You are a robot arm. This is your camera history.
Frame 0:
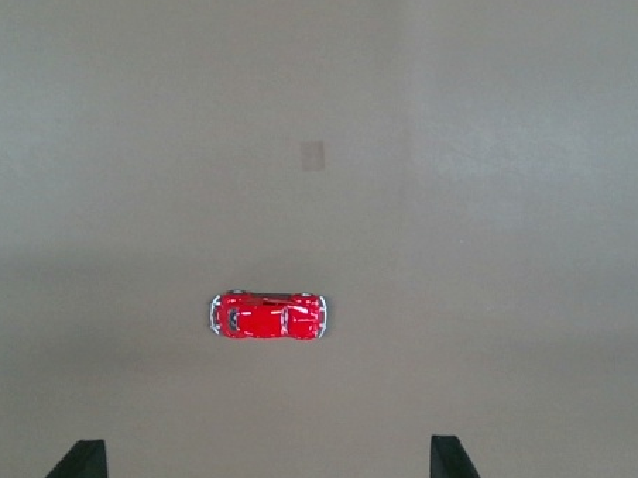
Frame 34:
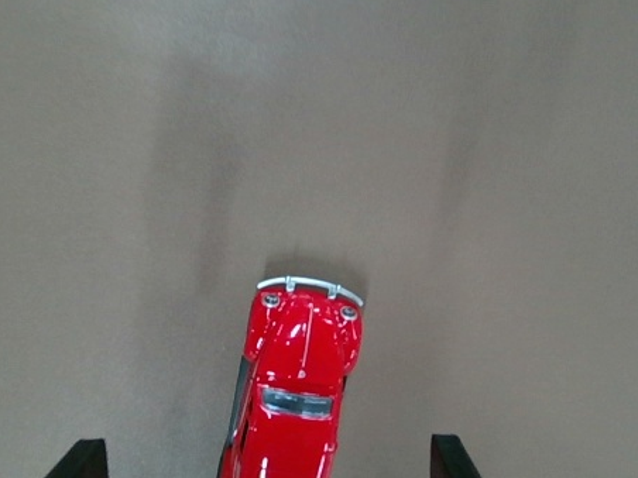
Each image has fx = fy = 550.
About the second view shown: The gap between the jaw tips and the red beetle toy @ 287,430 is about 33 mm.
